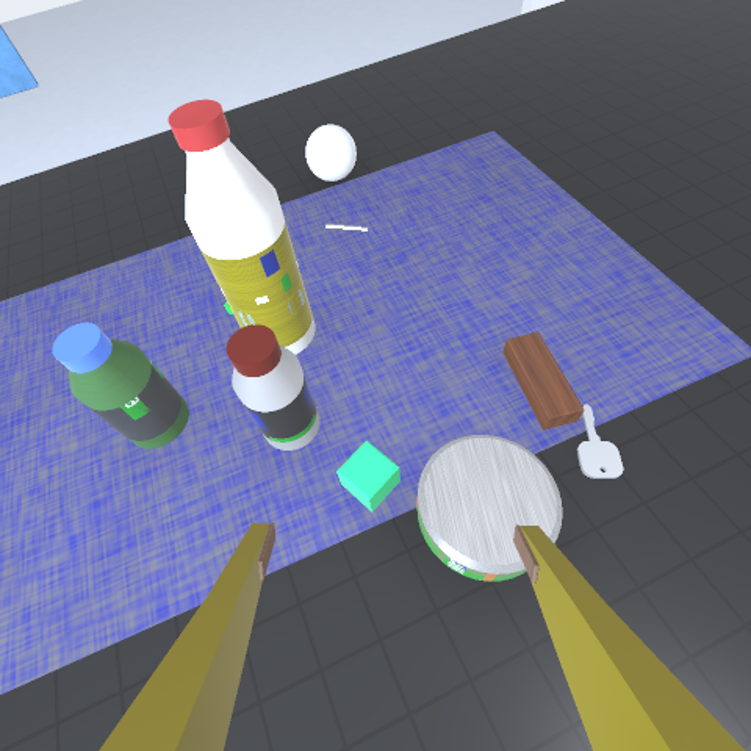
Is it a move to the right to line the TCP up with the block near (542, 380)? -> yes
Is the can on the gripper's right or left side? -> right
What would it take, sideways and vertically, for the arm to point at the bottle near (241, 227)? No need to be exact. -> left 9 cm, then up 9 cm
Need the left-right offset of the bottle near (273, 388) wrt the fingertips. No need to be exact. -> left 7 cm
If the end effector travels 6 cm straight along where it's pointed, does it stop short of the bottle near (121, 385)? -> yes
Work out where to send the fingers, relative to themselves, to reach the driver bit. No need to be exact. -> left 3 cm, then up 9 cm, then forward 36 cm
